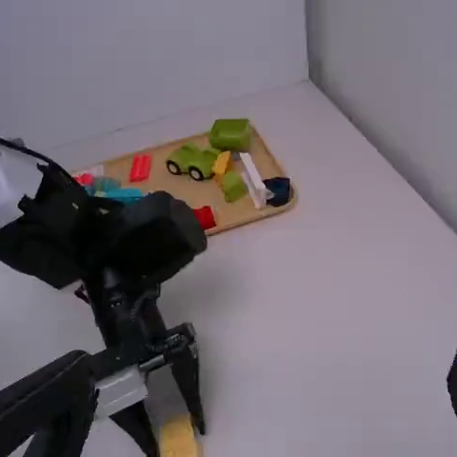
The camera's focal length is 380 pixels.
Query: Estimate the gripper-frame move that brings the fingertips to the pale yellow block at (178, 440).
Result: 3.5 inches left, 10.1 inches down, 6.3 inches forward
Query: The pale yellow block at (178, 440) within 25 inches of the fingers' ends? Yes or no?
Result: yes
